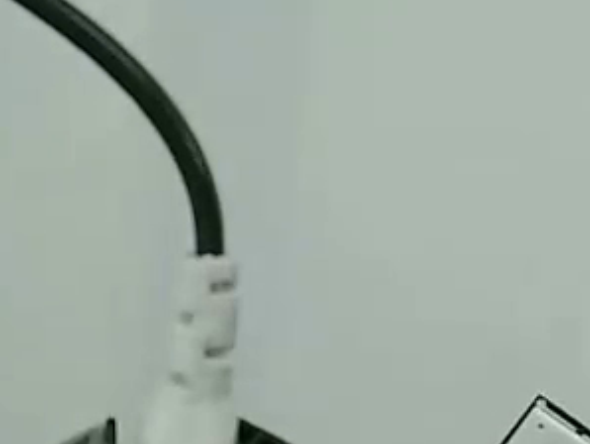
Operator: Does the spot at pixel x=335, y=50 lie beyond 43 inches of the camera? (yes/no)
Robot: No.
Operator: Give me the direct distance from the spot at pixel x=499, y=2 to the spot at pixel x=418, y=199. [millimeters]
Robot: 134 millimeters.
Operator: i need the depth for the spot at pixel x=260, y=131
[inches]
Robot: 23.9 inches.
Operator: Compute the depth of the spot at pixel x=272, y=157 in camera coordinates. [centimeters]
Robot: 60.8 centimeters.
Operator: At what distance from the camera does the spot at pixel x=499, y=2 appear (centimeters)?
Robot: 59.9 centimeters.
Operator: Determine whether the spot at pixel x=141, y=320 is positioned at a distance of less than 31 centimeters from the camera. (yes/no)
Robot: No.
